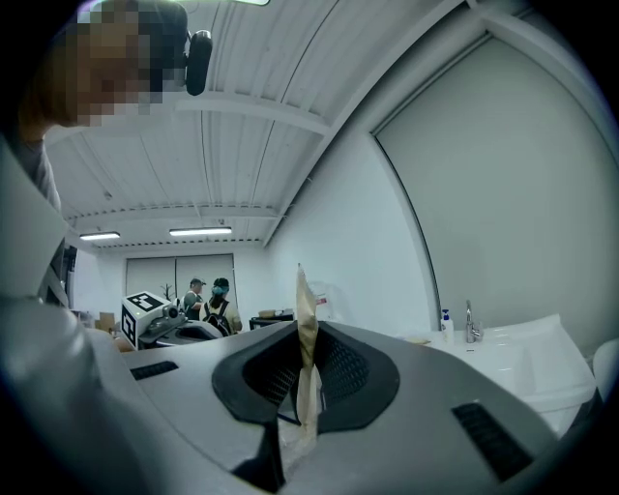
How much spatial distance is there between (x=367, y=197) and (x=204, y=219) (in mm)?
2578

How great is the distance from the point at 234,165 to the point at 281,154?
622 mm

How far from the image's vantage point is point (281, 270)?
10.166ft

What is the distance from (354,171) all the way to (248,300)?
3.728 metres

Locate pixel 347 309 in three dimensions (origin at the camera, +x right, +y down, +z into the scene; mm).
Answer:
(372, 633, 1367)

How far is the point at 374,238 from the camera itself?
1.099 metres

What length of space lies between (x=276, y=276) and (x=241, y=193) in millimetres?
2119

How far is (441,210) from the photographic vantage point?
759 mm

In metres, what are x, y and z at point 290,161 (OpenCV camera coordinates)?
(-0.259, -1.112, 1.748)

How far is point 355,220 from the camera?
4.181 feet

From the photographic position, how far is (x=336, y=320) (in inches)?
59.60

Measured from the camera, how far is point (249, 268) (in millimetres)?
3798

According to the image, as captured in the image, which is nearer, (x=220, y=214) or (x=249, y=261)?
(x=220, y=214)

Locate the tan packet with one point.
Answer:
[306, 309]

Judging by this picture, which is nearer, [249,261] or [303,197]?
[303,197]

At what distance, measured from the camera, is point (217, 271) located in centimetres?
350.1

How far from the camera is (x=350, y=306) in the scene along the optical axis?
4.372 ft
